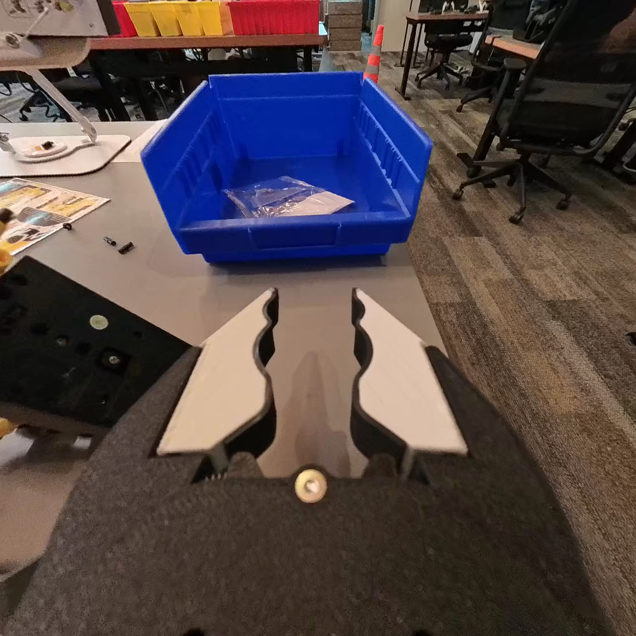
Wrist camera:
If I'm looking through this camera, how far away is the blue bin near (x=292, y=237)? 9.2 inches
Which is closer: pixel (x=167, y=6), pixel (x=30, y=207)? pixel (x=30, y=207)
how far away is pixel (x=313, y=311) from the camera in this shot 9.1 inches
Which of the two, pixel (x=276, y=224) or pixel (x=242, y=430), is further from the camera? pixel (x=276, y=224)
